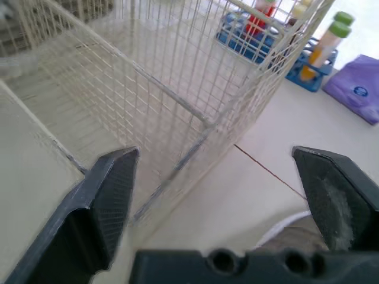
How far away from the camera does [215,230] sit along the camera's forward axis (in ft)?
0.799

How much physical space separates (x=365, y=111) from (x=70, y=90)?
19.35 inches

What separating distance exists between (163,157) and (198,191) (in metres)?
0.059

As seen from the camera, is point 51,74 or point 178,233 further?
point 51,74

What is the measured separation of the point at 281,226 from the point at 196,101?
0.202 m

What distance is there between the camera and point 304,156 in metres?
0.092

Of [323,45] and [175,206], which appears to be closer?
[175,206]

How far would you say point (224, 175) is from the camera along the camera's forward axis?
0.944 feet

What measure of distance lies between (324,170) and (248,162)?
0.233 meters

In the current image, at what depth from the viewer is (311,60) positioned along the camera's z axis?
41.6cm

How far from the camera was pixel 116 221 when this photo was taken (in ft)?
0.243

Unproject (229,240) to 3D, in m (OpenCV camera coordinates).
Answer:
(0.042, 0.104, 0.240)

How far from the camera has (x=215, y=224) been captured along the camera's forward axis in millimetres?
248

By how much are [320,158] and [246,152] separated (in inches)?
9.39

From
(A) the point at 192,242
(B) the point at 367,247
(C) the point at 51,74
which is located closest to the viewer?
(B) the point at 367,247

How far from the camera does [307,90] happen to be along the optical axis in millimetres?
446

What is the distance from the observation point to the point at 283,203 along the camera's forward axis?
0.916ft

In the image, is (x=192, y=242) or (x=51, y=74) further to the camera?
(x=51, y=74)

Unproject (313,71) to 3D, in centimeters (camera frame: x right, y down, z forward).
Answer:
(22.9, -13.0, 42.3)

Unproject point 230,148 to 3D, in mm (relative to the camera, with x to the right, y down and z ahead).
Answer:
(56, 9, 314)

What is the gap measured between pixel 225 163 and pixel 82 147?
0.574ft

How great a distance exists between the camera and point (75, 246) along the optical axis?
0.060 meters

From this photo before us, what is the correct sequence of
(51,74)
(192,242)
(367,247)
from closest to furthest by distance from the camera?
(367,247)
(192,242)
(51,74)
